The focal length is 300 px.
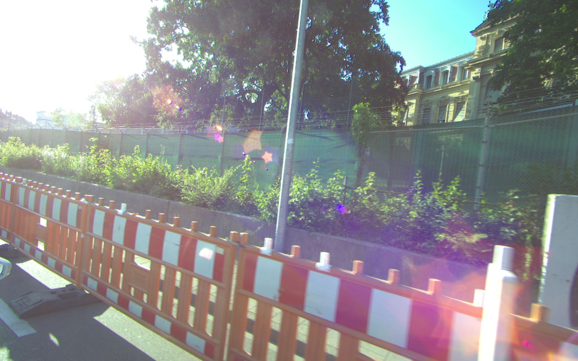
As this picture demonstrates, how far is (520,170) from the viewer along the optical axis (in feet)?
16.9

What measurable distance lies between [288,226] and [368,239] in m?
1.37

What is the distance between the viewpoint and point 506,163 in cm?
524

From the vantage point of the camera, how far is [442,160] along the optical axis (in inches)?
231

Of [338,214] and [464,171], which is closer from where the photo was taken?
[338,214]

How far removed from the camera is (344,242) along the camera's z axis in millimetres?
4669

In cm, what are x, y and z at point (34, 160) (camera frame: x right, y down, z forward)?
(-1024, -107, 1188)

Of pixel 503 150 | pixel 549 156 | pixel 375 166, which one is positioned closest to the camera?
pixel 549 156

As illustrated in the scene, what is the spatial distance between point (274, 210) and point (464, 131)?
3913 millimetres

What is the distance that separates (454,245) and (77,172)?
10.8m

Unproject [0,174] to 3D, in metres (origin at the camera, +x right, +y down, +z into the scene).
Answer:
(-13.04, -0.59, 13.35)

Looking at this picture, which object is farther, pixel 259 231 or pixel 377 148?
pixel 377 148

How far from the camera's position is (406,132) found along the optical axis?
631cm

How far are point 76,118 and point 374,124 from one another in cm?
7111

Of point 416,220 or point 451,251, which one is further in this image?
point 416,220

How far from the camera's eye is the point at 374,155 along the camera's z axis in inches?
263

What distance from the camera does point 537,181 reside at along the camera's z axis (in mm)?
5012

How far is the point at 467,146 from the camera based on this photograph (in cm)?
566

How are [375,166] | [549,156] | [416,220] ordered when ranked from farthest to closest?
[375,166] → [549,156] → [416,220]

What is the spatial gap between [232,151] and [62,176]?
6.18 meters

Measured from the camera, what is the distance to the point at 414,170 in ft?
20.2

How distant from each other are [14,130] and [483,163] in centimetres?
3411

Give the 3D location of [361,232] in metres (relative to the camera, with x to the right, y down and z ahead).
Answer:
(1.20, 0.71, 4.99)
